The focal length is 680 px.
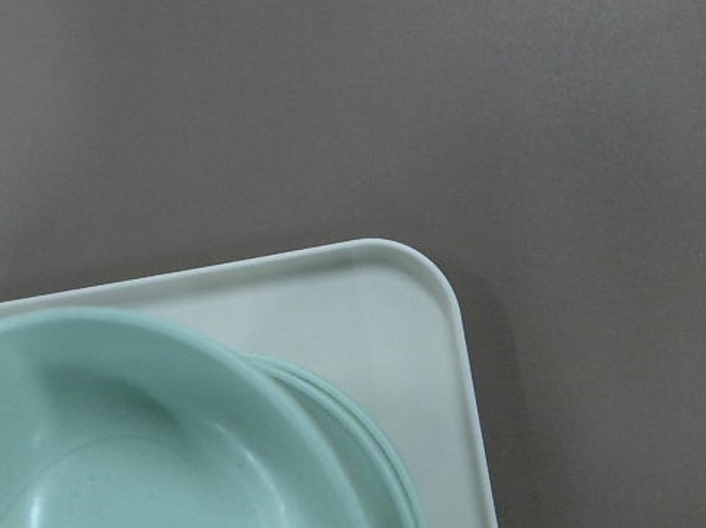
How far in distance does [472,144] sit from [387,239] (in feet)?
0.168

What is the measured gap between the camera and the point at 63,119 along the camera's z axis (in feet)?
1.028

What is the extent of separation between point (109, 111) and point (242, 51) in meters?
0.070

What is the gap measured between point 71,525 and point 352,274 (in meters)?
0.135

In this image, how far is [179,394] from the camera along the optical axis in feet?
0.704

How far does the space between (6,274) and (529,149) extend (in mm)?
245

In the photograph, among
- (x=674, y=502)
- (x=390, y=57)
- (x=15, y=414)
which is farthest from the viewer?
(x=390, y=57)

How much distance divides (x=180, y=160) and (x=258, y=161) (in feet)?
0.122

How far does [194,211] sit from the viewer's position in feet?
0.973

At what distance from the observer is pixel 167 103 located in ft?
0.990

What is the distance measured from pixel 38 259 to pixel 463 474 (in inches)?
8.37

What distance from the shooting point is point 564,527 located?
0.853 feet

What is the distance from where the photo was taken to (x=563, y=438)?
26.1 centimetres

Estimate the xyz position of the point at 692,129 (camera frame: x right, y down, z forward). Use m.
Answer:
(0.125, -0.050, 0.255)

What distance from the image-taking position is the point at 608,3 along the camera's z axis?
0.263 m

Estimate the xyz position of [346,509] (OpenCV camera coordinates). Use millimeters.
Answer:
(-2, 75, 211)

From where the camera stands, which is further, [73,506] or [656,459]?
[656,459]

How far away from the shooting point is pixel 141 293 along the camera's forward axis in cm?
29.5

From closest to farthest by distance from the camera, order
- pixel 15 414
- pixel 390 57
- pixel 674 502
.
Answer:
1. pixel 15 414
2. pixel 674 502
3. pixel 390 57

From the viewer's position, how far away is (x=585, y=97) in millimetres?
263

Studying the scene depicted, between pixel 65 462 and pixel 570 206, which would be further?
pixel 570 206

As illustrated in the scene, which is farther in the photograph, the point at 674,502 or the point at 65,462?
the point at 674,502

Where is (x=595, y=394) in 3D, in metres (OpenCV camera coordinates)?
(0.090, 0.048, 0.259)
